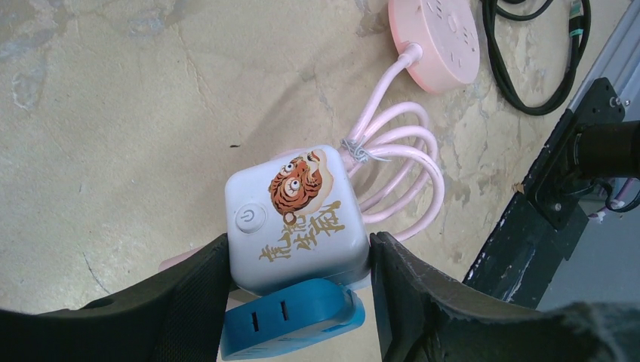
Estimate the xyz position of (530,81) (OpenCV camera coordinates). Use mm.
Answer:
(235, -116, 367)

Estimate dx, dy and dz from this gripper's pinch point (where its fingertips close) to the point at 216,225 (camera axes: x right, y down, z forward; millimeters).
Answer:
(-71, 6, 87)

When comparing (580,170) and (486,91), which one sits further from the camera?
(580,170)

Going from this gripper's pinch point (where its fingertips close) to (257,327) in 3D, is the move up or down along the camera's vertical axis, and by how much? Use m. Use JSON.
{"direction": "down", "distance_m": 0.030}

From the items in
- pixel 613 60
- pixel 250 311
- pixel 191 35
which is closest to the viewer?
pixel 250 311

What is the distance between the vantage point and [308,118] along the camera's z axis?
260 millimetres

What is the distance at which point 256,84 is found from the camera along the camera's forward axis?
0.242 meters

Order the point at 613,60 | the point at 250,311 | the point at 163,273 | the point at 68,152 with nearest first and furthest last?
the point at 163,273 < the point at 250,311 < the point at 68,152 < the point at 613,60

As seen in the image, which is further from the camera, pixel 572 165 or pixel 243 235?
pixel 572 165

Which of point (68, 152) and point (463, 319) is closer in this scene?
point (463, 319)

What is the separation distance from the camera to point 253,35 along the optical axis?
23.9cm

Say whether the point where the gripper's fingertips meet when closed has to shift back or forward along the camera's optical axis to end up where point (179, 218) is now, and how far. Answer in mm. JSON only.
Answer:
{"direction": "forward", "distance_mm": 77}

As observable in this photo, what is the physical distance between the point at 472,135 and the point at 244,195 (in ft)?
0.896

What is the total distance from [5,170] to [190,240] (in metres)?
0.110

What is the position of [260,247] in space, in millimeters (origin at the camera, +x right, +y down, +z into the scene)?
(-26, 25, 129)

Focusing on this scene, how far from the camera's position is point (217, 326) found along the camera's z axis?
0.115m

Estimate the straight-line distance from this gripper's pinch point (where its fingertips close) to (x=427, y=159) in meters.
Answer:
0.089

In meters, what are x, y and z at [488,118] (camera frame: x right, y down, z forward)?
(0.173, -0.070, 0.342)

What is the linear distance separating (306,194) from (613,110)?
19.16 inches

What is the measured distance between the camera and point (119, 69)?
0.206m

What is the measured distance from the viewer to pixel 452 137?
1.057 feet

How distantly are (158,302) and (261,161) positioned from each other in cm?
17.9

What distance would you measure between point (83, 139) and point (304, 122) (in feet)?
0.486

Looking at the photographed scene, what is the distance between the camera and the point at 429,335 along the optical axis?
78 mm

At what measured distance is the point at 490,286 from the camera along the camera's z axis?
349 millimetres

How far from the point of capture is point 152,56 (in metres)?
0.213

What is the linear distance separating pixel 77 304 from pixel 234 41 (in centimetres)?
20.4
